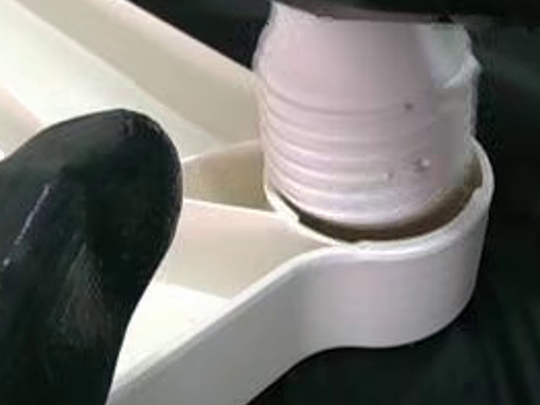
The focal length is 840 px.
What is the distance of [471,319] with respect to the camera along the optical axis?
8.08 inches

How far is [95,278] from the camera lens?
0.258 feet

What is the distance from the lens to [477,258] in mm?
204

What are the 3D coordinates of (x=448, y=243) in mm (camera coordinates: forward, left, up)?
(189, -40, -9)

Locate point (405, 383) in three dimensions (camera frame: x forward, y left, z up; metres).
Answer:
(0.195, -0.031, -0.040)

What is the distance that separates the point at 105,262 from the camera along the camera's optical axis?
0.269ft

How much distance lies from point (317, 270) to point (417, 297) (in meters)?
0.026

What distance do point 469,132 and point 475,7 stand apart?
0.075 m

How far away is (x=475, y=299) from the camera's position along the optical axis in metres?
0.209

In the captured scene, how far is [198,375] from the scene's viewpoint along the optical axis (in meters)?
0.174

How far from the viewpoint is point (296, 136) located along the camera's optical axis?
0.604 ft

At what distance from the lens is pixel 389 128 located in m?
0.176

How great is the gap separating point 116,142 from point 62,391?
27 mm

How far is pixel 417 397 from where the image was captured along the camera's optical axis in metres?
0.192

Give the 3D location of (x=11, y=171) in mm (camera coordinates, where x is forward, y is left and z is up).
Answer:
(80, 24, 3)
